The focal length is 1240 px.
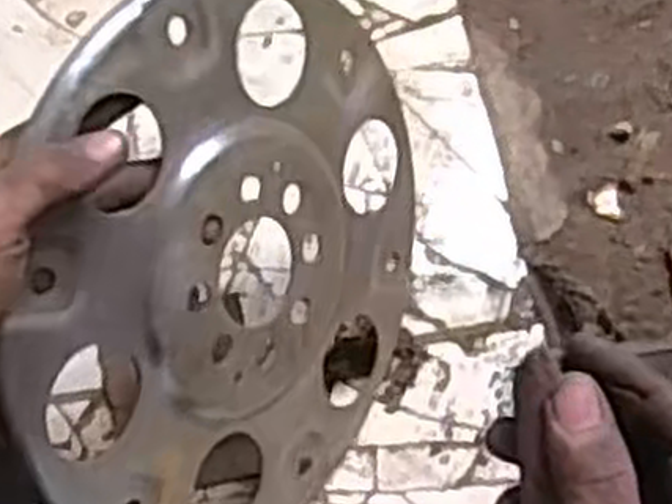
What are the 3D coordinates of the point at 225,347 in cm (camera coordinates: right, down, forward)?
(-4.8, 4.2, 55.0)

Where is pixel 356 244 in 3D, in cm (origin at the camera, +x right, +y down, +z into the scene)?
(1.0, -0.4, 62.0)

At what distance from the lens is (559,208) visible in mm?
709

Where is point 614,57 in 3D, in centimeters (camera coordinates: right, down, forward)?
(17.0, -11.9, 74.8)

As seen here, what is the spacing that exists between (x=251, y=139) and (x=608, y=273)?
250mm

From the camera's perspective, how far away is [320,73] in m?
0.575

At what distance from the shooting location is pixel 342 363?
67.6 centimetres

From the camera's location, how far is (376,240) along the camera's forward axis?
2.090 feet

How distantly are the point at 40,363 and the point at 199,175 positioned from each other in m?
0.104

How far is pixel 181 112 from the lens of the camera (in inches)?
20.11

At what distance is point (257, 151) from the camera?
0.547 metres

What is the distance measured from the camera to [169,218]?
51.2cm

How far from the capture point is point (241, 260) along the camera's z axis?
701 millimetres

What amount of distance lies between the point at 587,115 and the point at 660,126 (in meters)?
0.044

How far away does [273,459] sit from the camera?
1.975 ft
